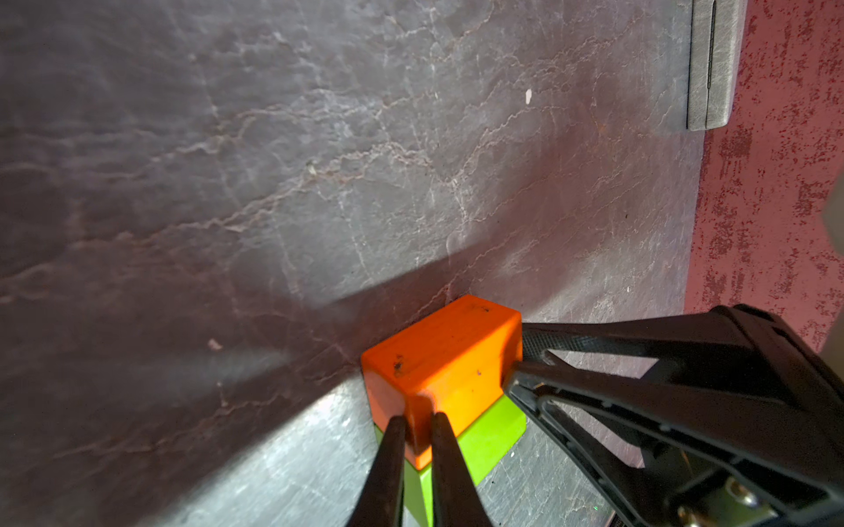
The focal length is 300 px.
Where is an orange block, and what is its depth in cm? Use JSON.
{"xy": [438, 368], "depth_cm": 9.6}
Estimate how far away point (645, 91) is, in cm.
26.0
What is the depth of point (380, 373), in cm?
9.9
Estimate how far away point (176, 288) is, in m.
0.07
